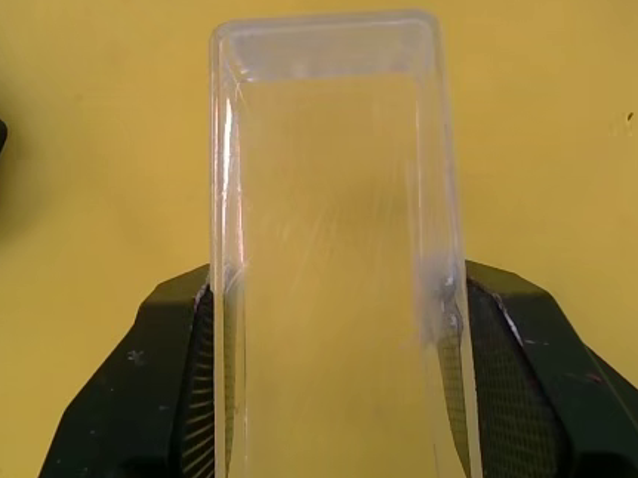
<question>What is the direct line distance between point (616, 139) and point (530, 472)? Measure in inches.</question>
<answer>3.6</answer>
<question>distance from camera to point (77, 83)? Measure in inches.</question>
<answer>5.7</answer>
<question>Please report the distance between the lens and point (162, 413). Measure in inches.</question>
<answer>2.4</answer>
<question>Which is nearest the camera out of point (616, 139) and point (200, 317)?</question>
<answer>point (200, 317)</answer>
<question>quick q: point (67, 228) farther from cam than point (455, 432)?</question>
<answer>yes</answer>
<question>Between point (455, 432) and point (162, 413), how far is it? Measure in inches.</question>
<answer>1.8</answer>
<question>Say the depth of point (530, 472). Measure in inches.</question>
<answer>2.6</answer>
